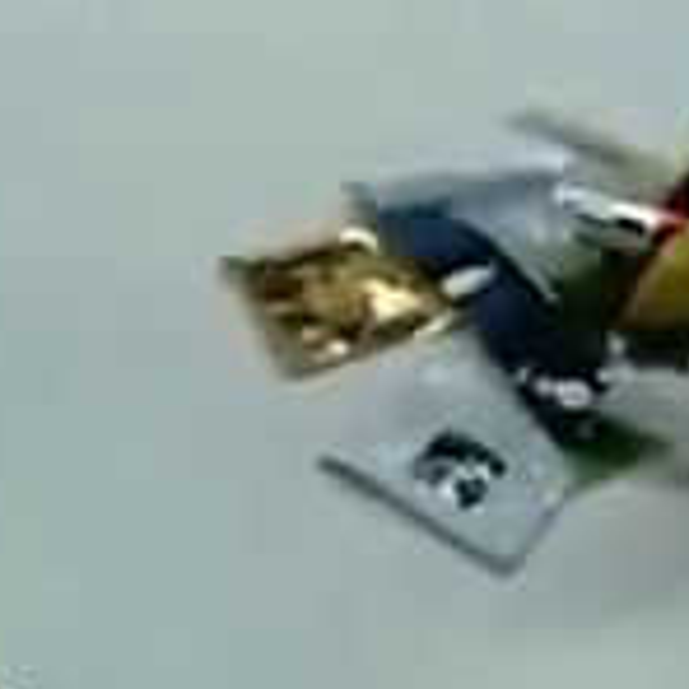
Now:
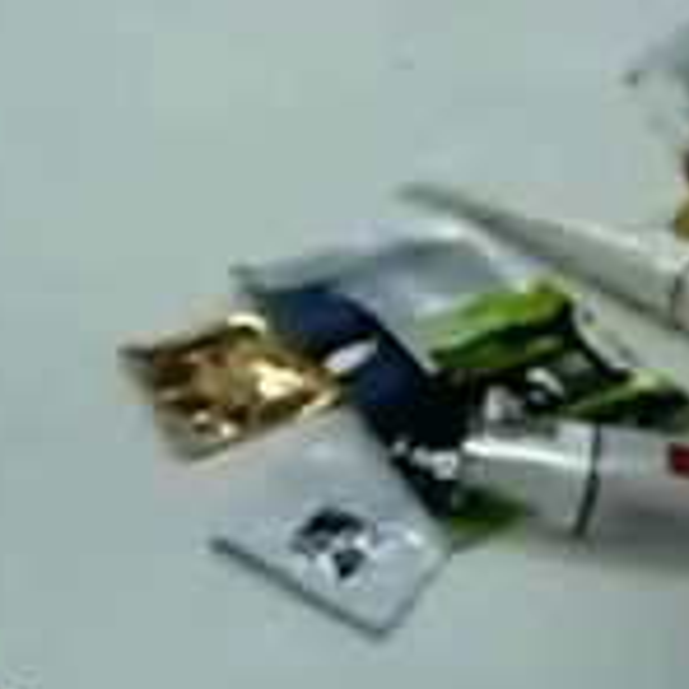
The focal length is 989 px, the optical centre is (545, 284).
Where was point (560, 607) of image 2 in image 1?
[681, 549]
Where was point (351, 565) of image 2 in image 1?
[475, 494]
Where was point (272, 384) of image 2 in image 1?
[386, 303]
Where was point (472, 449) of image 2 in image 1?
[603, 379]
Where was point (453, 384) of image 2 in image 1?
[575, 314]
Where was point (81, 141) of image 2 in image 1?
[175, 54]
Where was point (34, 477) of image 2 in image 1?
[125, 389]
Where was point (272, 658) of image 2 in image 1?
[384, 591]
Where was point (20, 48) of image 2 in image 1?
out of view
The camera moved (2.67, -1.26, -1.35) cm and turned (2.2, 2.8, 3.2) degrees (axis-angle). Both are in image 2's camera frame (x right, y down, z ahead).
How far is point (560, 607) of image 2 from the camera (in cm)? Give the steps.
In image 1: (681, 549)
Lens distortion: too large to triangulate
Estimated depth ≈ 28.1 cm
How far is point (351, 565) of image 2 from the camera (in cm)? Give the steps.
In image 1: (475, 494)
Lens distortion: too large to triangulate
Estimated depth ≈ 27.8 cm
